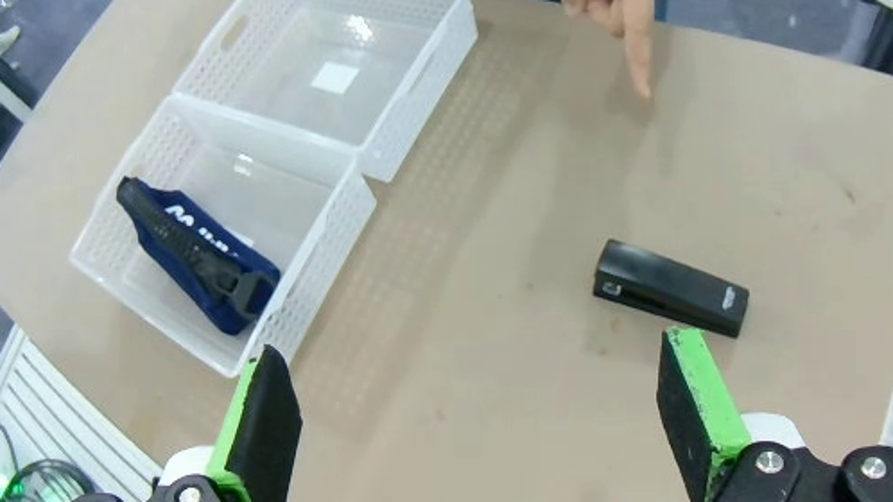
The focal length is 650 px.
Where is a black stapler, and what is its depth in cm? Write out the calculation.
Position in the image: (637, 276)
Opposite edges: (597, 265), (744, 312)
Span in pixels = √((744 − 597)² + (312 − 265)²) = 154 px
Real span ≈ 11.1 cm
Distance from the camera = focal length × real span / span in pixels = 650 × 11.1 / 154 = 46.9 cm
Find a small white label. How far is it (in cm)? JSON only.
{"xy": [334, 77], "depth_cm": 68.1}
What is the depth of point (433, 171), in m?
0.60
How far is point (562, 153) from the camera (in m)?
0.58
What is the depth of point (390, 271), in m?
0.56
